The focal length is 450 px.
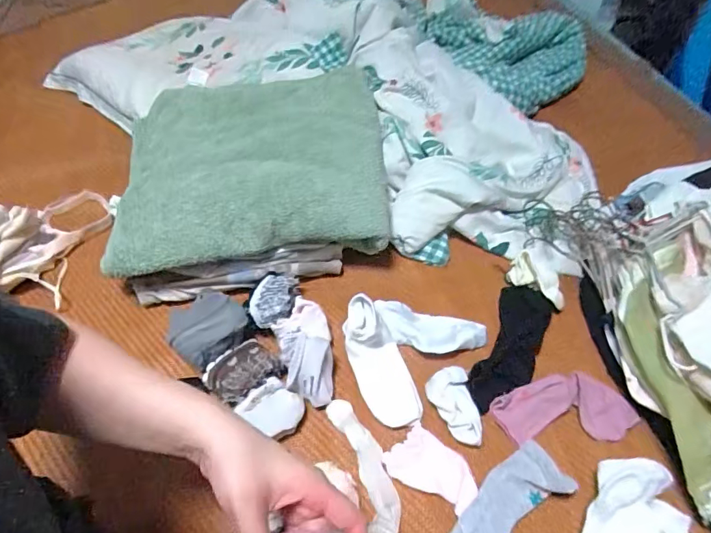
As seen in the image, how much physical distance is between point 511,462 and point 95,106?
1.07 metres

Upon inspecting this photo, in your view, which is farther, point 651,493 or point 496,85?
point 496,85

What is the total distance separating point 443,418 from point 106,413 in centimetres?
35.9

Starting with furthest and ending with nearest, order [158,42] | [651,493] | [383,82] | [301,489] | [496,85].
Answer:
[158,42] > [496,85] > [383,82] > [651,493] > [301,489]

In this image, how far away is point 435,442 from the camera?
52.3 centimetres

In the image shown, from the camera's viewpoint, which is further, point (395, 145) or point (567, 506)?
point (395, 145)

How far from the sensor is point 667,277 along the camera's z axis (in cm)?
53.9

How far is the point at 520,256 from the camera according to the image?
2.153 feet

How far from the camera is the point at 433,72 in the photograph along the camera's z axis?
823 millimetres

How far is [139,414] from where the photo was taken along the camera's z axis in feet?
1.15

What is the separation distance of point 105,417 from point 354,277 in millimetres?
406

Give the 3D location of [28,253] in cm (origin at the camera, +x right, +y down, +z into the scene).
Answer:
(-50.4, -2.1, 69.8)

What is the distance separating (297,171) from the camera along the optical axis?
660mm

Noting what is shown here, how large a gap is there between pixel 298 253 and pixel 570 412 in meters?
0.41

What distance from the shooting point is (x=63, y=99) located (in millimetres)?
1075

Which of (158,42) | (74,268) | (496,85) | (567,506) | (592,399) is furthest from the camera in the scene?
(158,42)

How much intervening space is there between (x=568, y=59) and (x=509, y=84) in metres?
0.29

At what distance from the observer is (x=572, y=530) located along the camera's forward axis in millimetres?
468

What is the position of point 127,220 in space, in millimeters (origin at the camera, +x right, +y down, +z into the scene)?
(-322, -65, 639)

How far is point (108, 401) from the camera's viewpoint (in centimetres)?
35.4

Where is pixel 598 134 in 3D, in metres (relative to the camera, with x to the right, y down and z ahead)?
(0.553, -0.300, 1.033)

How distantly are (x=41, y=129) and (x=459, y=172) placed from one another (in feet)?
3.46
